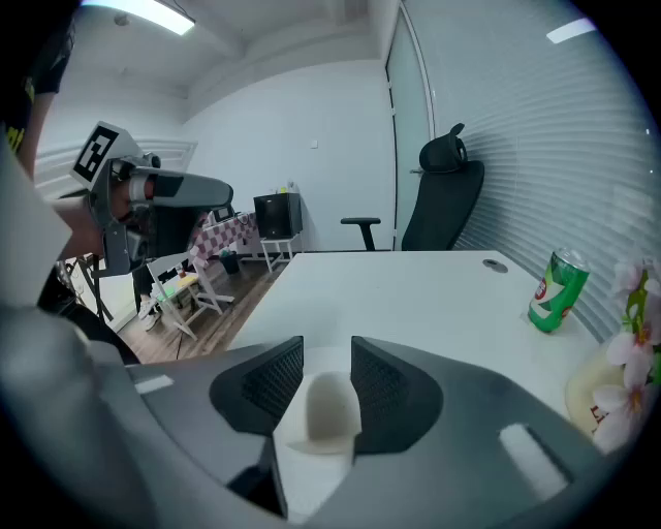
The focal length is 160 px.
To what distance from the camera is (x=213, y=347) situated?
0.99 meters

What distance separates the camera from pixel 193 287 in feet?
5.63

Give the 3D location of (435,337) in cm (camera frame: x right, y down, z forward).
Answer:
(13.3, 9.5, 16.2)

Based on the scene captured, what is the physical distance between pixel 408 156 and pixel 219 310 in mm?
2271

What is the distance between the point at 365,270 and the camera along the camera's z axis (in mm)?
324

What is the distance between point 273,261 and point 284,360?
2.25m

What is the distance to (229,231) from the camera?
1.35 m

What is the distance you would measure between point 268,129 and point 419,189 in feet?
6.28

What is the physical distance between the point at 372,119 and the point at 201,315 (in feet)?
9.15

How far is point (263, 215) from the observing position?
5.415ft

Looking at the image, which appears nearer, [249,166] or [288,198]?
[288,198]

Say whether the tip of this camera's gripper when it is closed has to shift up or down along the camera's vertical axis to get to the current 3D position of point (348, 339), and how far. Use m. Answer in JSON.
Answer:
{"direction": "down", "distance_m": 0.044}

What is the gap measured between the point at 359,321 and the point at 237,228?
1.65 meters

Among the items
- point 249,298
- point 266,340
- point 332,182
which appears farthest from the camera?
point 332,182

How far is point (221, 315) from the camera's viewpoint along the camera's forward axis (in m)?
1.30

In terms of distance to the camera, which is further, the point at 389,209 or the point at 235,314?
the point at 389,209

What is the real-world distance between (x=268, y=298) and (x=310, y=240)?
1.88 m

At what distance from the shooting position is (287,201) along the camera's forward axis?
5.099 feet

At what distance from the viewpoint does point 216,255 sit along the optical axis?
2.50 metres

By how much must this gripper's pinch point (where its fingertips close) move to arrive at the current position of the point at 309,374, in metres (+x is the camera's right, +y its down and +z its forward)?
(-0.014, 0.067, 0.037)

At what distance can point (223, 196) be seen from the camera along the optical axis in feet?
0.46

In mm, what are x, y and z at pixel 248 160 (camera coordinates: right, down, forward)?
(-1062, -1325, 1709)

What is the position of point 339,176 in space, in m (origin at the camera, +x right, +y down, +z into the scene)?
(0.119, -0.999, 1.694)

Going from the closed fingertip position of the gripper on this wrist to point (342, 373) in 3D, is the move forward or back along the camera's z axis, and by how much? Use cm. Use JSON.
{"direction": "forward", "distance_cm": 3.3}

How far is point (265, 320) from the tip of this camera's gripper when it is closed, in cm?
14.8

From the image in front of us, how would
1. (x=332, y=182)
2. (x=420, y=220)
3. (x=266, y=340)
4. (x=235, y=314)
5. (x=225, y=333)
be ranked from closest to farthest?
(x=266, y=340) < (x=420, y=220) < (x=225, y=333) < (x=235, y=314) < (x=332, y=182)

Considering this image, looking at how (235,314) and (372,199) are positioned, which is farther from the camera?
(372,199)
